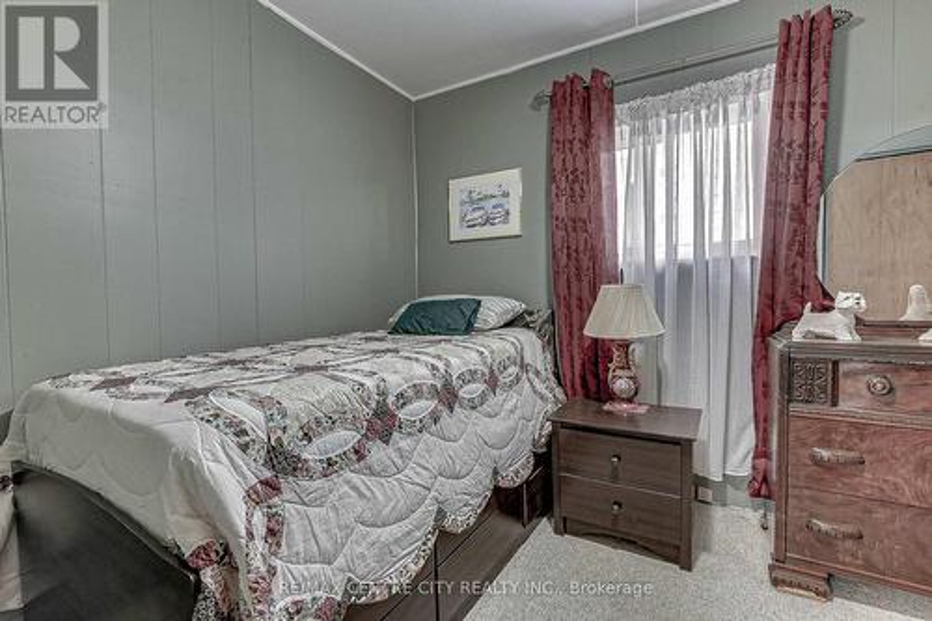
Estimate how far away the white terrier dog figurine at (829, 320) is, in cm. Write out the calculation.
Edges: (791, 337), (860, 337)
Actual size ≈ 25.0 cm
Size in the image = 860 − 791 = 69 px
Focal length ≈ 420 px
Distance from the camera = focal length × actual size / size in the image = 420 × 25.0 / 69 = 152.2 cm
